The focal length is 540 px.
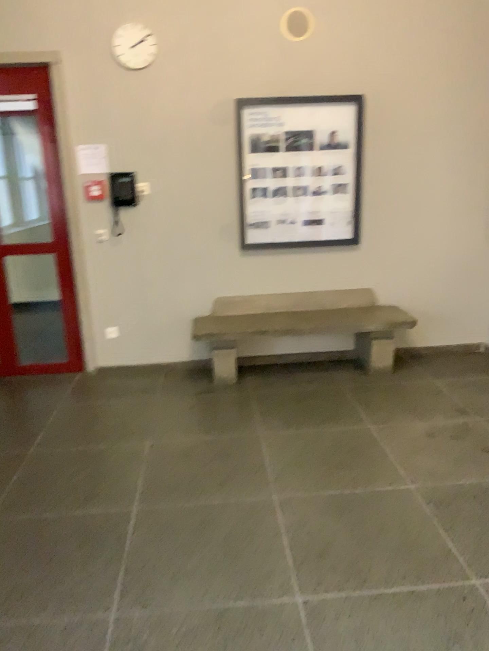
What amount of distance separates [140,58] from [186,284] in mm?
1710

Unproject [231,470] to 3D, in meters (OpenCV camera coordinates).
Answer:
(-0.06, 0.83, 2.96)

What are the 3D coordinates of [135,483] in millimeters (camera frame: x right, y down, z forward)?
(-573, 872, 2869)

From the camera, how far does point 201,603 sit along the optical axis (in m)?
2.04

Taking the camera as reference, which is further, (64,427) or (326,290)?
(326,290)

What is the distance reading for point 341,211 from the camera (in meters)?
4.36

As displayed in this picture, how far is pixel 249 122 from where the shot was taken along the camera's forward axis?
4.12 meters

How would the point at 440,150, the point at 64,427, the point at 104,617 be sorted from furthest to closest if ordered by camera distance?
the point at 440,150, the point at 64,427, the point at 104,617

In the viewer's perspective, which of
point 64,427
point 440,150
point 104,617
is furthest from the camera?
point 440,150

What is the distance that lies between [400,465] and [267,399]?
4.02 feet

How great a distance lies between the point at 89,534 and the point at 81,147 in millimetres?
2834

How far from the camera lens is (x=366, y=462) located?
2.98 meters

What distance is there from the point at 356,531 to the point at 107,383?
251 centimetres

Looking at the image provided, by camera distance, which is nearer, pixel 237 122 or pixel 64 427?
pixel 64 427

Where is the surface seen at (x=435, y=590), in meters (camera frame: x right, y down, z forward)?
(0.73, 1.03, 2.06)

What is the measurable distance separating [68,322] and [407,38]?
3428 mm

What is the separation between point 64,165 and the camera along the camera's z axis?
4.12 metres

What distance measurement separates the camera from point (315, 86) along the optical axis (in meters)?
4.11

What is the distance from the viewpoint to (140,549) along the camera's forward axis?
2352 millimetres

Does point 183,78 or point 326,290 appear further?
point 326,290

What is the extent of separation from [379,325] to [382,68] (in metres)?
1.95

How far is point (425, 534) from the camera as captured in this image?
93.1 inches

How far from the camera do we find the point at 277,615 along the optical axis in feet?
6.45
